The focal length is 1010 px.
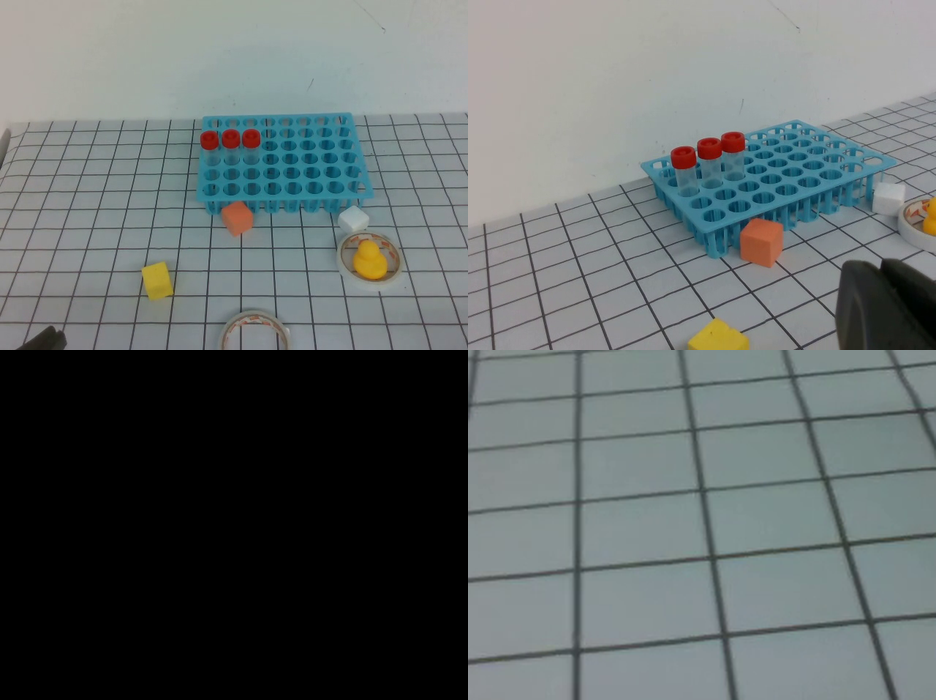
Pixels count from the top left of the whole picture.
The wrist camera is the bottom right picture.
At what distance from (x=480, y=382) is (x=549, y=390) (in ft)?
0.11

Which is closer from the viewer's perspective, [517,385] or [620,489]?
[620,489]

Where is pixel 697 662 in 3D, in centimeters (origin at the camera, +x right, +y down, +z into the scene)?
(-0.2, 4.4, 32.3)

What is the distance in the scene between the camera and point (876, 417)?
0.42 meters

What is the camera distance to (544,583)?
353 millimetres

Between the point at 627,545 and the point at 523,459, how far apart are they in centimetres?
7.0

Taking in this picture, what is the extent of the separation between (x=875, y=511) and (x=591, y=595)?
0.360 feet

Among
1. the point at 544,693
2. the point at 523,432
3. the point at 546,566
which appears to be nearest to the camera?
the point at 544,693

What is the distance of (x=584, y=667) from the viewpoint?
12.73 inches

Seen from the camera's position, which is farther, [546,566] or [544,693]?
[546,566]

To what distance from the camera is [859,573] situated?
351mm

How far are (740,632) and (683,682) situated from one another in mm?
28

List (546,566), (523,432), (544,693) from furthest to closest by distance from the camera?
1. (523,432)
2. (546,566)
3. (544,693)

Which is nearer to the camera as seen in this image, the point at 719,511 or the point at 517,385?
the point at 719,511

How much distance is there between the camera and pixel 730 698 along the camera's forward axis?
311mm

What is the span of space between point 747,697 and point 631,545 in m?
0.08

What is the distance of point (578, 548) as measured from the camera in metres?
0.37

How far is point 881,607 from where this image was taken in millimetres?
338

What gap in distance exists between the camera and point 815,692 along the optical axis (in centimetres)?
31.1

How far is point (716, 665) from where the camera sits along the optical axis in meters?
0.32

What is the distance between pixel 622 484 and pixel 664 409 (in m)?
0.05

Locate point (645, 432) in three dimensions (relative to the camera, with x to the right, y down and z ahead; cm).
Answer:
(-2.4, -3.8, 42.0)

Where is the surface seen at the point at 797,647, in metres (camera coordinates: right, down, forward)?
(0.031, 0.040, 0.326)
